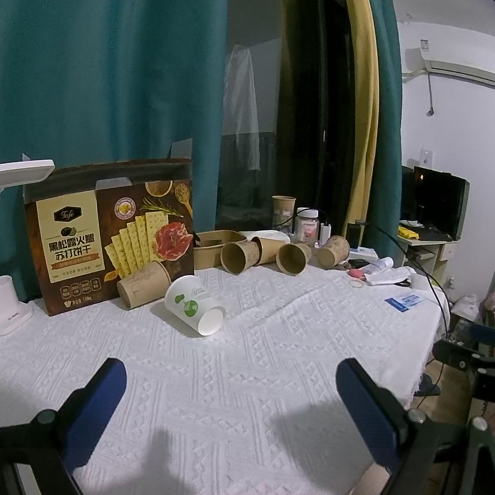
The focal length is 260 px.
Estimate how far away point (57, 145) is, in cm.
38.2
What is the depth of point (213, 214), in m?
0.68
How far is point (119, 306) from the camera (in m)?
0.46
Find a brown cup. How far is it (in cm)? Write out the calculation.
Location: (142, 283)
Edge pixels: (137, 271), (153, 301)
Apparent size = sqrt((153 - 137)^2 + (301 - 271)^2) = 34 px
Physical size: about 6.1 cm
Distance = focal length * physical size / apparent size = 260 * 6.1 / 34 = 46.6 cm
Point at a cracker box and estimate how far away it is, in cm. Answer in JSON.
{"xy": [109, 234], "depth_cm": 43.3}
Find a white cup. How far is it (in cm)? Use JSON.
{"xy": [193, 309], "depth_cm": 37.4}
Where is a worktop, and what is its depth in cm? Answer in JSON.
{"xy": [254, 400], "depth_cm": 28.2}
